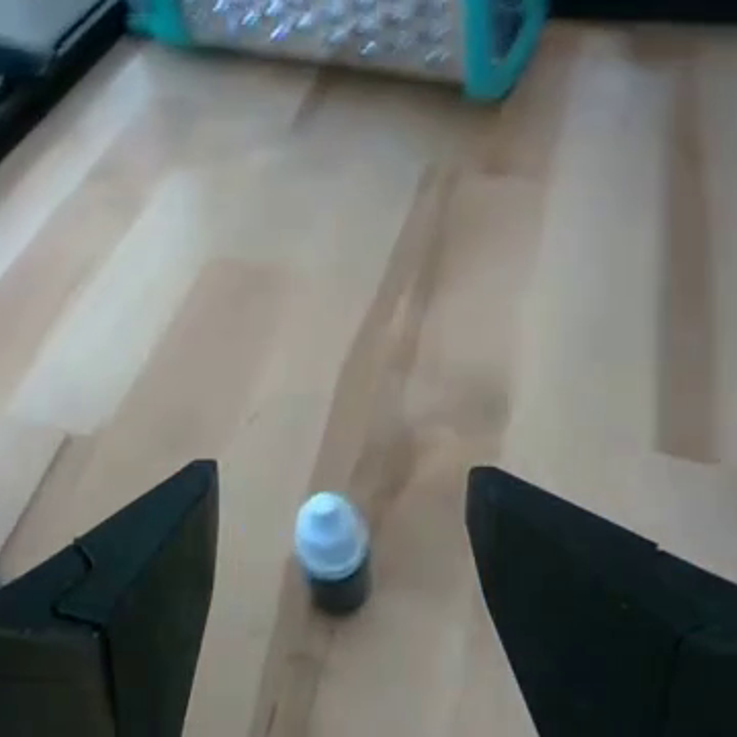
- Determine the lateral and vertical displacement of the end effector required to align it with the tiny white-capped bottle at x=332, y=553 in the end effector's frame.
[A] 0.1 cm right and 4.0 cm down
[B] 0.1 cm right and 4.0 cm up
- A
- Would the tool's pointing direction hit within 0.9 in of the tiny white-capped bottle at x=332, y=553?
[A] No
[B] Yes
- A
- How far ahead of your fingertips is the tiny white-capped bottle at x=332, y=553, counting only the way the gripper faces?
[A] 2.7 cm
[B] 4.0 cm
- B
